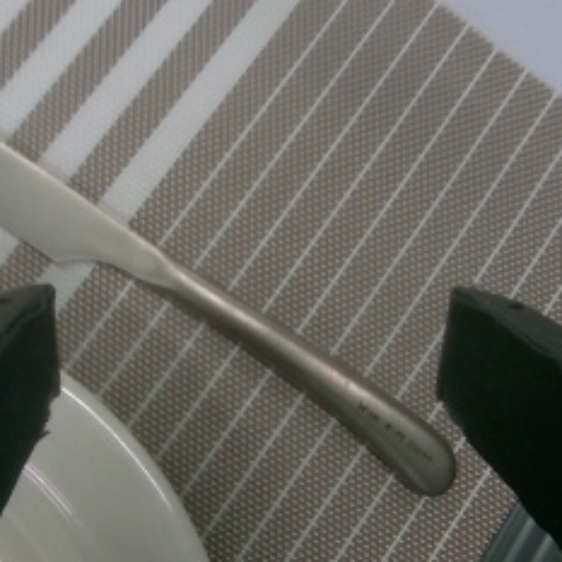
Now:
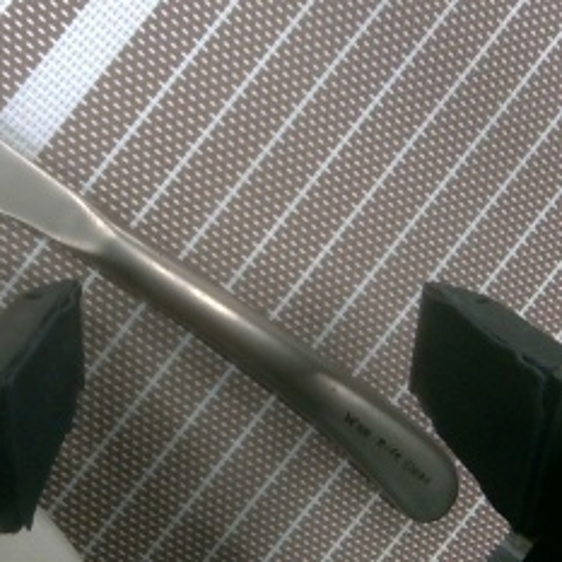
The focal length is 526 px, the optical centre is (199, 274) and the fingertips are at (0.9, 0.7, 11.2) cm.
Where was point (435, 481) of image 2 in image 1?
[435, 458]
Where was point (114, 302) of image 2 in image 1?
[181, 324]
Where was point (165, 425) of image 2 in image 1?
[221, 418]
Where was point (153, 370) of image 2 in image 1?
[210, 375]
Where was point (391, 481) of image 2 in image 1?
[402, 462]
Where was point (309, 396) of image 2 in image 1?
[329, 392]
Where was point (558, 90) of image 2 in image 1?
[500, 153]
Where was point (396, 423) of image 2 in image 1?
[398, 411]
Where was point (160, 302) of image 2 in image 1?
[215, 323]
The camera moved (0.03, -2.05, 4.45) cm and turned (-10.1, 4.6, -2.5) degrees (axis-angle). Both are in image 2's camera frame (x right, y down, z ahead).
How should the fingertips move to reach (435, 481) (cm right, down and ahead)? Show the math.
Match in image 1: (435, 458)
Lens distortion: small
Corrected for the turn = (435, 458) rotated by (10.1, -4.6, 2.5) degrees = (371, 363)
Parallax in y = 363 − 481 = -118 px
Pixels from centre = 363 − 274 = 89 px
Depth = (focal length × move down − pixels from centre × move ahead) ÷ parallax = (526 × (-2.05) − 89 × 4.45) ÷ (-118) = (-1078.3 − 396.05) ÷ (-118) = -1474.35 ÷ (-118) = 12.5 cm
Right of the camera = (x − centre x) × depth ÷ focal length = (435 − 199) × 12.5 ÷ 526 = 5.6 cm
Down from the camera = (y − centre y) × depth ÷ focal length = (481 − 274) × 12.5 ÷ 526 = 4.9 cm
Offset = (right, down, depth) − fingertips = (5.6, 4.9, 12.5) − (0.9, 0.7, 11.2) = (4.7, 4.2, 1.3) cm
Between the fingers? no
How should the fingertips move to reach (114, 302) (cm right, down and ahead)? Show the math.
Match in image 1: (181, 324)
Lens distortion: small
Corrected for the turn = (181, 324) rotated by (10.1, -4.6, 2.5) degrees = (138, 229)
Parallax in y = 229 − 302 = -73 px
Pixels from centre = 229 − 274 = -45 px
Depth = (focal length × move down − pixels from centre × move ahead) ÷ parallax = (526 × (-2.05) − (-45) × 4.45) ÷ (-73) = (-1078.3 − (-200.25)) ÷ (-73) = -878.05 ÷ (-73) = 12.0 cm
Right of the camera = (x − centre x) × depth ÷ focal length = (114 − 199) × 12.0 ÷ 526 = -1.9 cm
Down from the camera = (y − centre y) × depth ÷ focal length = (302 − 274) × 12.0 ÷ 526 = 0.6 cm
Offset = (right, down, depth) − fingertips = (-1.9, 0.6, 12.0) − (0.9, 0.7, 11.2) = (-2.8, -0.1, 0.8) cm
Between the fingers? maybe
